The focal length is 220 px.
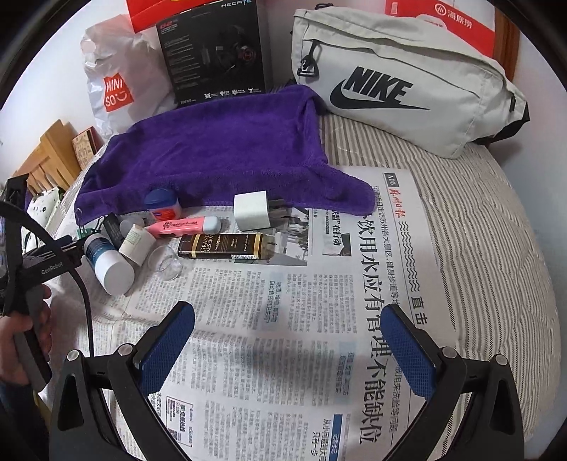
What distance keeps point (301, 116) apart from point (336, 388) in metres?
0.318

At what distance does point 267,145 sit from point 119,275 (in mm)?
223

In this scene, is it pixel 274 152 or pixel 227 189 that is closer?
pixel 227 189

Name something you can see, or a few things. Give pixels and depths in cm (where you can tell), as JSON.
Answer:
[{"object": "newspaper", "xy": [319, 301], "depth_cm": 15.4}, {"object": "pink marker", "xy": [184, 225], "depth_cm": 18.9}, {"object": "purple towel", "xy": [220, 149], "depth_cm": 26.3}, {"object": "brown box", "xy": [224, 245], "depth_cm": 17.6}, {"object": "white plug", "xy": [250, 209], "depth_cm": 17.6}, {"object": "striped bed", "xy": [496, 231]}]

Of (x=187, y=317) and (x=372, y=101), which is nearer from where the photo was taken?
(x=187, y=317)

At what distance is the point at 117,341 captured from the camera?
0.439 ft

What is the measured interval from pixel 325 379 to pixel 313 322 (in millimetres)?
42

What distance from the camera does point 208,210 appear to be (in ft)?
0.691

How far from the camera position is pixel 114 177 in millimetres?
254

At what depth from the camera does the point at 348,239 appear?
0.595ft

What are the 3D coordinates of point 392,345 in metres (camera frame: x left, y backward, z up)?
(-0.050, -0.088, -0.050)

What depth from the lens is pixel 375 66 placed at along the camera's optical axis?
0.206 meters

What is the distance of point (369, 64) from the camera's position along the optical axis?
20.8 cm

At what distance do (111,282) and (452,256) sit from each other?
12.47 inches

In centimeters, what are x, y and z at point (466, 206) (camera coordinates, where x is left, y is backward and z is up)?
(-21.7, -19.8, 4.2)

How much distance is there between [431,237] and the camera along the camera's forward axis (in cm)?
17.7

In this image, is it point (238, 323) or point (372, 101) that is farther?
point (372, 101)

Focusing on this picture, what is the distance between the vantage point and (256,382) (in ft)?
0.404
